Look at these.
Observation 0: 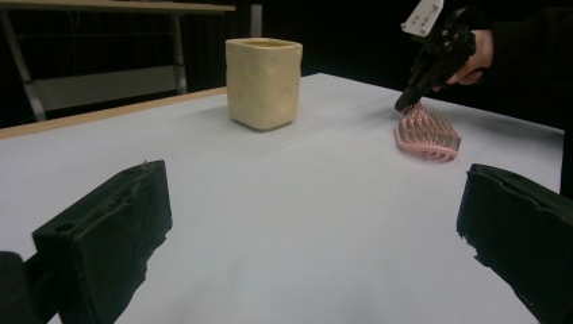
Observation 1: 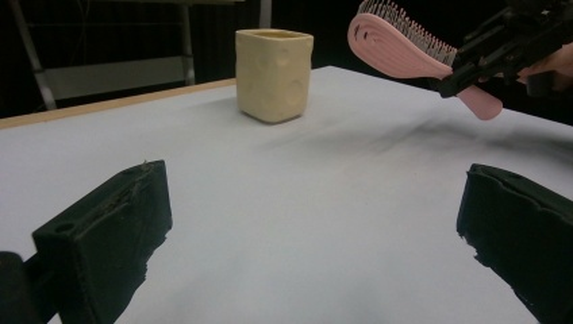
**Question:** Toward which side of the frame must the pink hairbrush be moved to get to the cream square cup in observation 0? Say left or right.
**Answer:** left

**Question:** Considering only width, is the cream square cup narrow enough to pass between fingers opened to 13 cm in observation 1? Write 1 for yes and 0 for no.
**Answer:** 1

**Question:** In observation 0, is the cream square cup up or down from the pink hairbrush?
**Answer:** up

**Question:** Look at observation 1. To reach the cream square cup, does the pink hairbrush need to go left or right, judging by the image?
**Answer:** left

